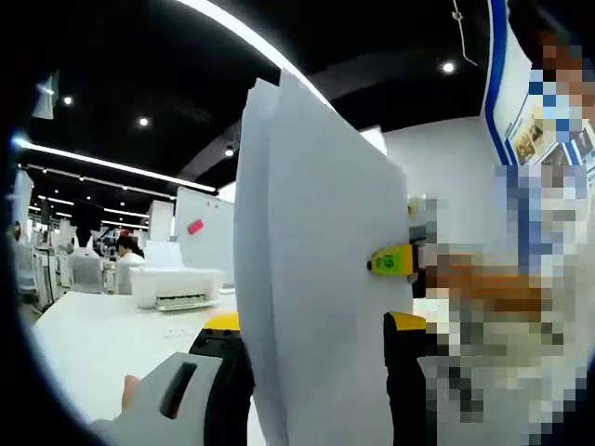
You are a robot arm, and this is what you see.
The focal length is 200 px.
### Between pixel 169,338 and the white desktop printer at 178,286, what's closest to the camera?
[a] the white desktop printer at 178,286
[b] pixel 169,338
b

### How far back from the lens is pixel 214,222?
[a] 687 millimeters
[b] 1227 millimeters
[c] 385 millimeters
b

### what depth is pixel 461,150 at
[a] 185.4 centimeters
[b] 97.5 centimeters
a

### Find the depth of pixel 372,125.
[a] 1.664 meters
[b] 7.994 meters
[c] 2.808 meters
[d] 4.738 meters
c

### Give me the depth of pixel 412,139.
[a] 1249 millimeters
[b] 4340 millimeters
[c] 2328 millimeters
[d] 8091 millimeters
c

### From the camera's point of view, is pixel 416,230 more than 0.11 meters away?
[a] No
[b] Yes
b

